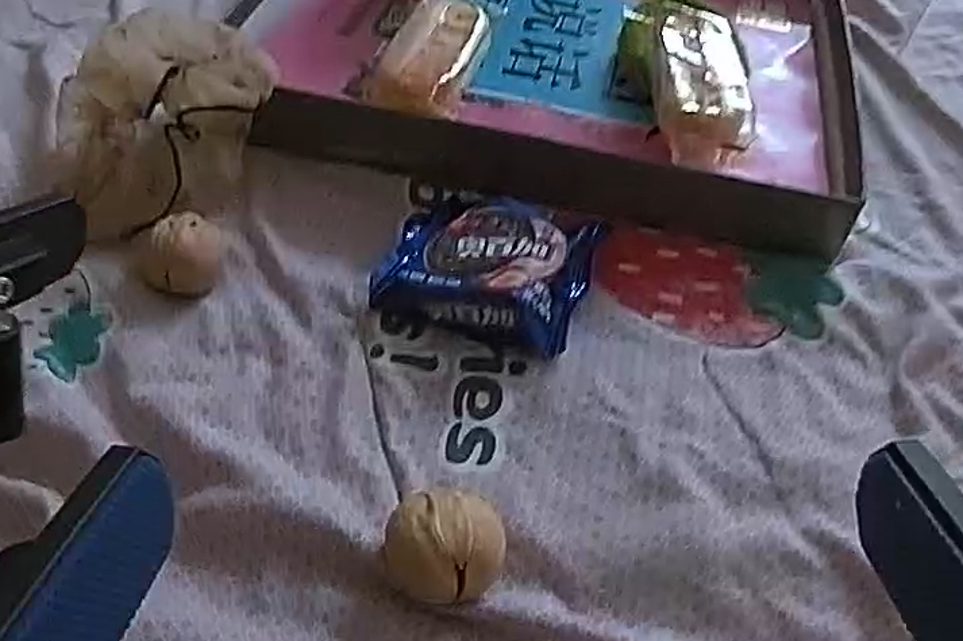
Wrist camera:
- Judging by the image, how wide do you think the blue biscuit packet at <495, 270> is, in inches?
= 2.9
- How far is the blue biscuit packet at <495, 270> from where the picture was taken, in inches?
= 11.5
